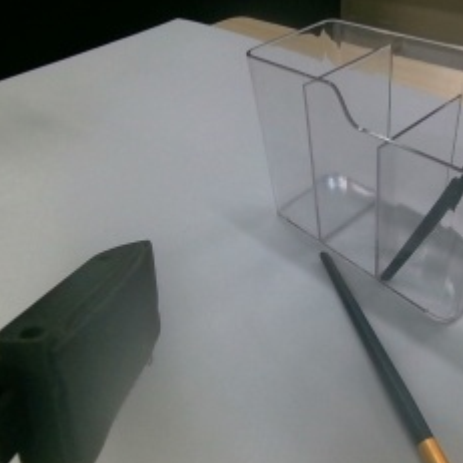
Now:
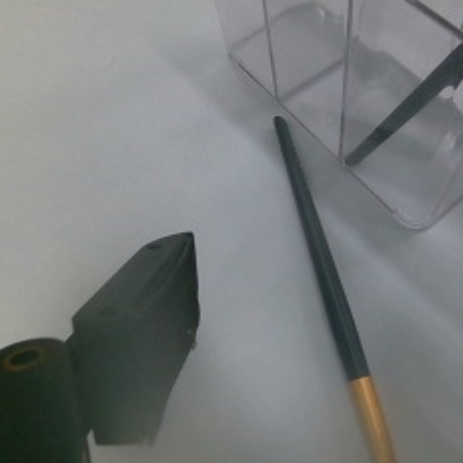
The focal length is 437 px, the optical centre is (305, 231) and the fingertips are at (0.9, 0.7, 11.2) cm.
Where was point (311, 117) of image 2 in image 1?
[349, 250]
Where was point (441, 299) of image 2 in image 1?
out of view
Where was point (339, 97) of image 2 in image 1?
[372, 231]
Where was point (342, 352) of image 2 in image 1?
[405, 421]
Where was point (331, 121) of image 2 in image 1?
[366, 251]
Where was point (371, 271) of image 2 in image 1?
[417, 357]
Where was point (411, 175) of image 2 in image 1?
[434, 282]
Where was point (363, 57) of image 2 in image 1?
[387, 209]
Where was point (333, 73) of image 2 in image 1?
[362, 218]
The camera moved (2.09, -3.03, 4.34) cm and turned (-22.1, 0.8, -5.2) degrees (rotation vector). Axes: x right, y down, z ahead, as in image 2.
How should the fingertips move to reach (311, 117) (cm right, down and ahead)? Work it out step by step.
In image 1: (349, 250)
Lens distortion: small
With the camera's turn undone = (349, 250) rotated by (22.1, -0.8, 5.2) degrees = (351, 80)
Disparity in x = 351 - 311 = 40 px
Pixels from centre = 351 - 305 = 46 px
Depth = (focal length * move right - pixels from centre * move ahead) / disparity = (437 * 2.09 - 46 * 4.34) / 40 = (913.33 - 199.64) / 40 = 713.69 / 40 = 17.8 cm
Right of the camera = (x - centre x) * depth / focal length = (311 - 305) * 17.8 / 437 = 0.2 cm
Down from the camera = (y - centre y) * depth / focal length = (117 - 231) * 17.8 / 437 = -4.6 cm
Offset = (right, down, depth) - fingertips = (0.2, -4.6, 17.8) - (0.9, 0.7, 11.2) = (-0.7, -5.3, 6.6) cm
Between the fingers? no
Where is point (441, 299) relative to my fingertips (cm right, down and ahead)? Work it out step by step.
In image 1: out of view, so can't triangulate
Estimated depth ~ 15.1 cm
Right of the camera = (x - centre x) * depth / focal length = (441 - 305) * 15.1 / 437 = 4.7 cm
Down from the camera = (y - centre y) * depth / focal length = (299 - 231) * 15.1 / 437 = 2.3 cm
Offset = (right, down, depth) - fingertips = (4.7, 2.3, 15.1) - (0.9, 0.7, 11.2) = (3.8, 1.6, 3.9) cm
Between the fingers? no
